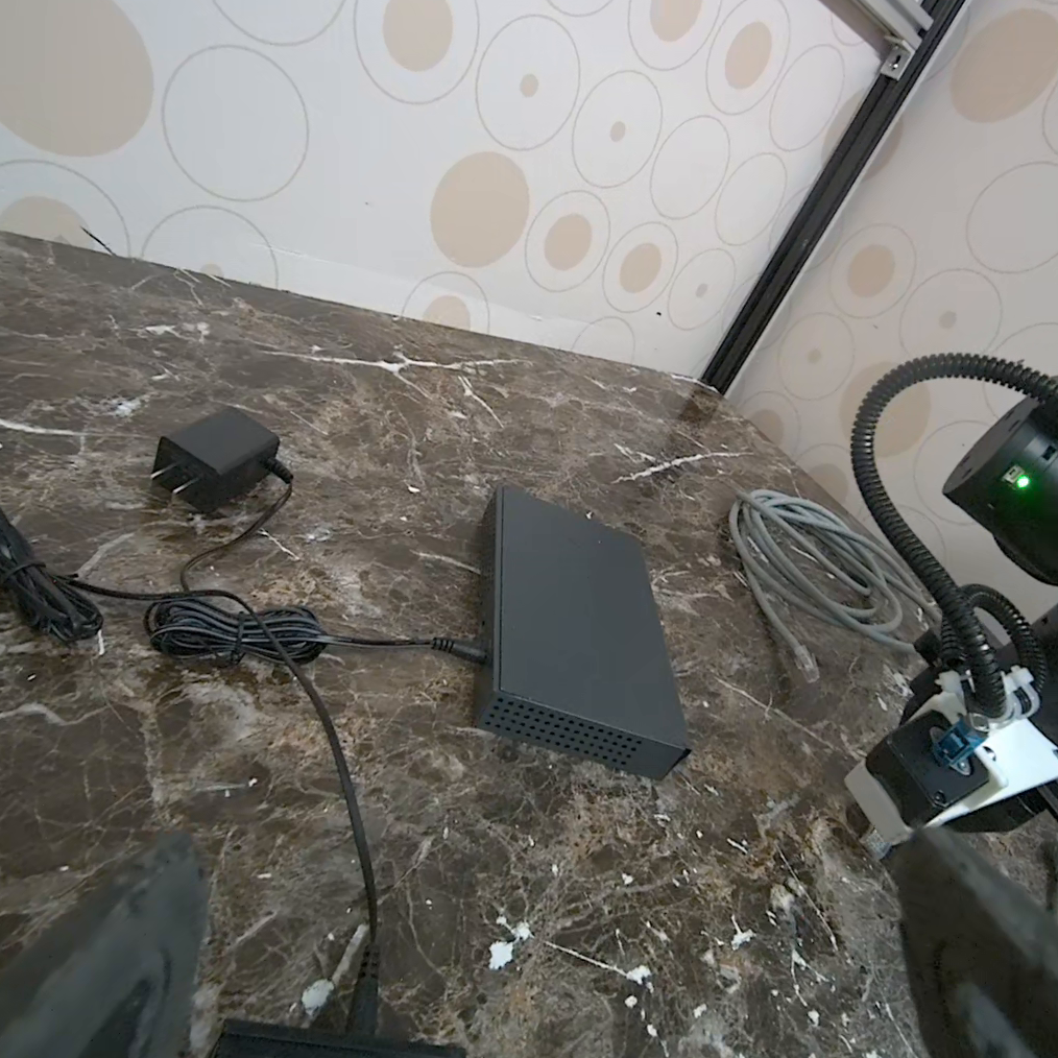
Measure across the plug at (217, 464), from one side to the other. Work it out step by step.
Actual size ≈ 4.1 cm
Edge pixels: (198, 420), (233, 499)
Size in the image = √((233 − 198)² + (499 − 420)²) = 86 px
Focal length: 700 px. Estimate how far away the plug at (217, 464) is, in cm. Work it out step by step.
Depth = focal length × actual size / size in the image = 700 × 4.1 / 86 = 33.4 cm
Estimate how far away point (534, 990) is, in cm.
24.2
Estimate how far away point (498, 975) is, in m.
0.241
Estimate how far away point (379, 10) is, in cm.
53.6
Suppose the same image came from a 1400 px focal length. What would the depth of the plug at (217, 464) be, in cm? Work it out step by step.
Depth = focal length × actual size / size in the image = 1400 × 4.1 / 86 = 66.7 cm
